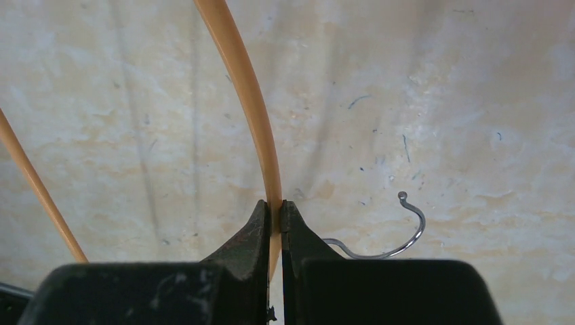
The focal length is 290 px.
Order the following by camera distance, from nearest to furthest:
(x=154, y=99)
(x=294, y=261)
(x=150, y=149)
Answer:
(x=294, y=261)
(x=154, y=99)
(x=150, y=149)

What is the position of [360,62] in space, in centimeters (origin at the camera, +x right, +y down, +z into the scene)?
(5.3, -7.4, 21.3)

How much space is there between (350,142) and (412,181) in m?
0.06

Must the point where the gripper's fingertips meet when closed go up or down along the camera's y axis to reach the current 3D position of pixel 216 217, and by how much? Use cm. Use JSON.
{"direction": "down", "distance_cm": 3.3}

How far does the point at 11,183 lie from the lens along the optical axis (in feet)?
1.11

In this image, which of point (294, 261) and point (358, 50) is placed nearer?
point (294, 261)

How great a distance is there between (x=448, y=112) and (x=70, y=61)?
1.042ft

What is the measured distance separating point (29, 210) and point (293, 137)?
346 mm

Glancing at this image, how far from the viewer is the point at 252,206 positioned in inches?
11.30

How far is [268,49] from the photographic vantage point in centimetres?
22.0

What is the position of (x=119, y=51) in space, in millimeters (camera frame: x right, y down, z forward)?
(-141, -94, 243)

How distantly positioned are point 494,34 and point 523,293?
0.784 ft

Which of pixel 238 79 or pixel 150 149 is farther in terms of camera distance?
pixel 150 149

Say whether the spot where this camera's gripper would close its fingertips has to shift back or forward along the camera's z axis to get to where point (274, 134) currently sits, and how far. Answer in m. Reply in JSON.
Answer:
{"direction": "forward", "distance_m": 0.101}

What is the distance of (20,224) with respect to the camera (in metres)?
0.37

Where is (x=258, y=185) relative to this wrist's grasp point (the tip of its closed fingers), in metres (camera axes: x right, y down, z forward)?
(-0.024, -0.001, 0.126)

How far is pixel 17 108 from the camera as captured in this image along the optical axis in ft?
0.94

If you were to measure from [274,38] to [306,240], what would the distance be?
0.561ft

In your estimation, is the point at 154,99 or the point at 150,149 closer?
the point at 154,99

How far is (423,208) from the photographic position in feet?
0.83

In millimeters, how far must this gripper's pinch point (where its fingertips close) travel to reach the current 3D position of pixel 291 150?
109

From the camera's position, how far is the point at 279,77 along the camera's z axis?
228 millimetres

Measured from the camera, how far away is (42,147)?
305mm

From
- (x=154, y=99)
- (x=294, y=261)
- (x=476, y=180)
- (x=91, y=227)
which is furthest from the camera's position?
(x=91, y=227)

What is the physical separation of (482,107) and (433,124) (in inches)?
1.35

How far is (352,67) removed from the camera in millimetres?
215

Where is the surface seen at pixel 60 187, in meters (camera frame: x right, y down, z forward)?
(-0.255, 0.026, 0.326)
